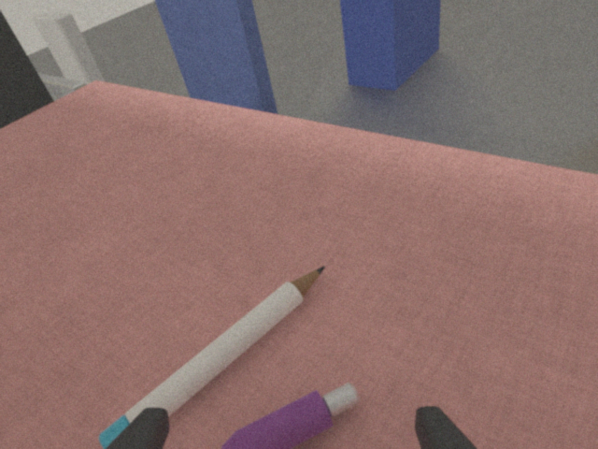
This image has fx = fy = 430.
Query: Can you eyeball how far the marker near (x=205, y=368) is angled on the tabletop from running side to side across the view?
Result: 43 degrees
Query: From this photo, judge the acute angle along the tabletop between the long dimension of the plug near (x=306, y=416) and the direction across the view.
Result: 23 degrees
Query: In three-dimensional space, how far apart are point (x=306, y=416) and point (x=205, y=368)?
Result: 52 mm
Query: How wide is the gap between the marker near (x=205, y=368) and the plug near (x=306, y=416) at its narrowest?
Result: 29 mm
